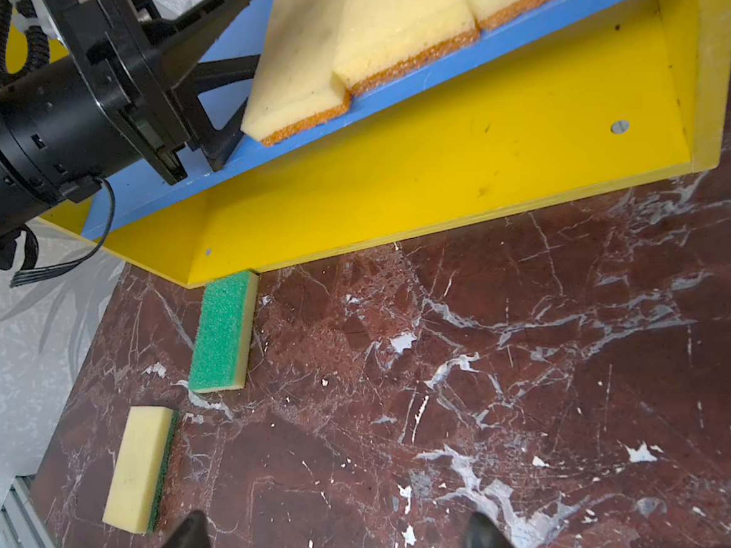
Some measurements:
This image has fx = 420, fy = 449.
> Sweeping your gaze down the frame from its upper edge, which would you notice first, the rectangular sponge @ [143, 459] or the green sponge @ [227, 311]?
the green sponge
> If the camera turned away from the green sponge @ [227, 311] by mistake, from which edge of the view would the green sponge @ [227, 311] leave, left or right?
left
